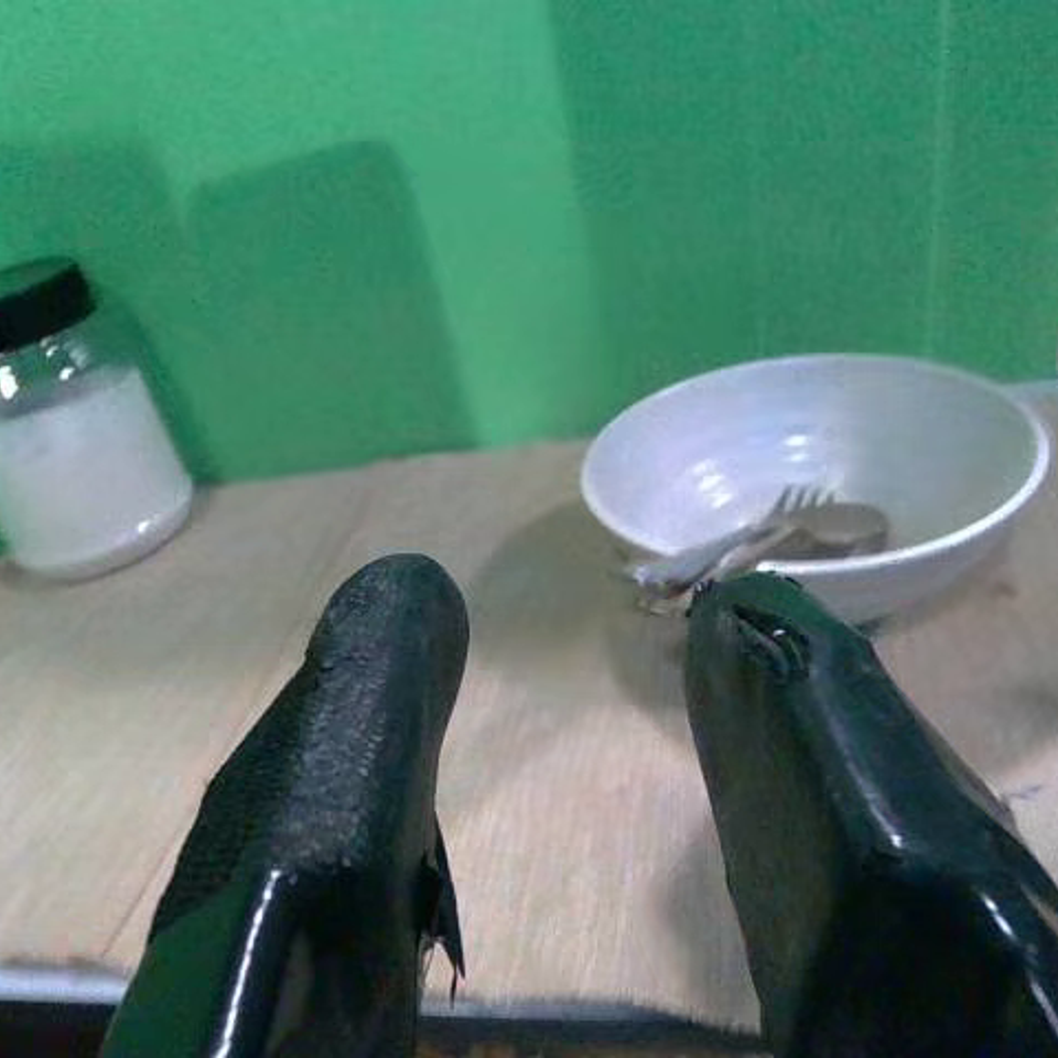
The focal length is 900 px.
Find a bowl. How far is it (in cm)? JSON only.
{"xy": [823, 463], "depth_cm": 35.8}
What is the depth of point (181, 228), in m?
0.452
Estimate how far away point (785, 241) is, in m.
0.401
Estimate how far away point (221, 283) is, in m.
0.463
